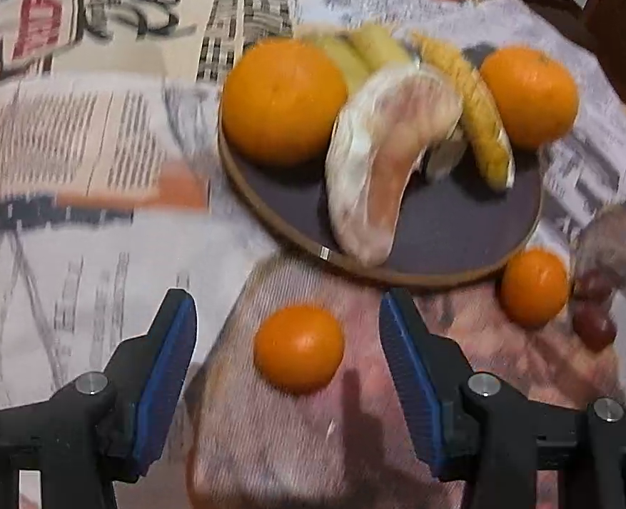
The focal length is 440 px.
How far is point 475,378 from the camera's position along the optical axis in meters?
0.08

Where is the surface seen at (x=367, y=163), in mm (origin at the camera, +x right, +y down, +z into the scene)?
(23, -38, 183)

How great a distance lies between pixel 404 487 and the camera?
15.2cm

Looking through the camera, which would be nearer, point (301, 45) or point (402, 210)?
point (301, 45)

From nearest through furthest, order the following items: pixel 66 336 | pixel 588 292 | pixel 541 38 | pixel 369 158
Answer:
pixel 66 336 < pixel 369 158 < pixel 588 292 < pixel 541 38

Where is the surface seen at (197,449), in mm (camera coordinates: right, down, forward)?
(-41, 74, 149)

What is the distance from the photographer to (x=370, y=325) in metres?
0.19

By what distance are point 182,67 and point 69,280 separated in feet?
0.52

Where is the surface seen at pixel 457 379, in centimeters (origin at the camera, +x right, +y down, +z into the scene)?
(3.0, 2.6, 8.5)

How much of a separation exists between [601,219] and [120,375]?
0.945ft

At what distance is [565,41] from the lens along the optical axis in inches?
15.66

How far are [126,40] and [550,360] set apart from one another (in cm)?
33.3

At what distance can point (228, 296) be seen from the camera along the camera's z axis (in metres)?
0.18

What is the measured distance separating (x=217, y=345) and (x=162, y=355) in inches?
3.32

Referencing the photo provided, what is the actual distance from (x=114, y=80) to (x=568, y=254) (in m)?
0.29

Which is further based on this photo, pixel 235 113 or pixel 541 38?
pixel 541 38

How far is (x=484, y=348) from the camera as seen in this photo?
19.0 centimetres

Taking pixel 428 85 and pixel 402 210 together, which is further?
pixel 402 210

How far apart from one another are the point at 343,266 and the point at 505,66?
0.490ft

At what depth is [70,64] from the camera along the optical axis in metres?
0.23

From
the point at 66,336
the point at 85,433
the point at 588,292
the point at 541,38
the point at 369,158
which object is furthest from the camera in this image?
the point at 541,38

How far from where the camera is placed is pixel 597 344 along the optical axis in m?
0.19

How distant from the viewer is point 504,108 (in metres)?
0.22
